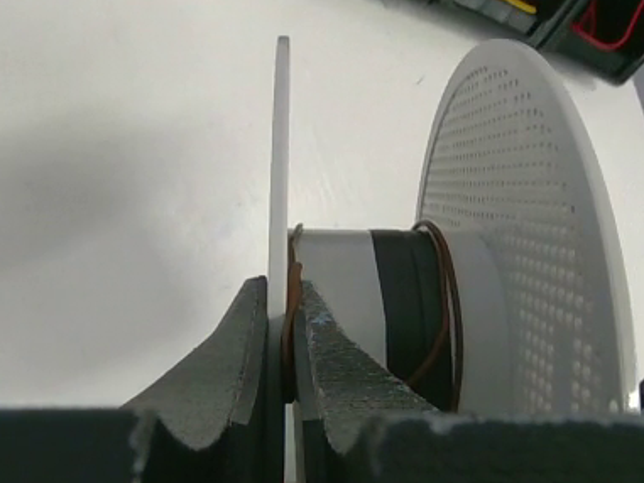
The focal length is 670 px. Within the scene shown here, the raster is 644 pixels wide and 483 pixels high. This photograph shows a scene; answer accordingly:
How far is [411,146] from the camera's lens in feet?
1.684

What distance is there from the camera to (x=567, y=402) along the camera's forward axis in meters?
0.169

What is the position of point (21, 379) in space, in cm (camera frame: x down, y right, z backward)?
(7.4, -16.1, -34.9)

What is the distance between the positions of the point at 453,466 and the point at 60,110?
38.1 centimetres

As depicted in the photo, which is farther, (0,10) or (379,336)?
(0,10)

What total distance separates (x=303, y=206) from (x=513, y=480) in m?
0.425

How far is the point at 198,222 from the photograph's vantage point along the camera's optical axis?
1.353 feet

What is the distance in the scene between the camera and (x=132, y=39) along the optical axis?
1.299 feet

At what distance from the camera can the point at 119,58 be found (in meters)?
0.391

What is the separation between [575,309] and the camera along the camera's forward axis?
0.167m

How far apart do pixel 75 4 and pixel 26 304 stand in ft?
0.579

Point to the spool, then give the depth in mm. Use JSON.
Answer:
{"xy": [523, 225], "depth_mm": 190}

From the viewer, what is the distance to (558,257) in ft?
0.567

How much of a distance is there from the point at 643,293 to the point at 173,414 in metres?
0.676

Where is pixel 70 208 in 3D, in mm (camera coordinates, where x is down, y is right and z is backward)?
(-19, -143, -369)

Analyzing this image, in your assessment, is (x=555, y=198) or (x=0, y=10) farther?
(x=0, y=10)

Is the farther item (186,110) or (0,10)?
(186,110)

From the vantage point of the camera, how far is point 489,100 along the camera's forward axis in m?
0.202
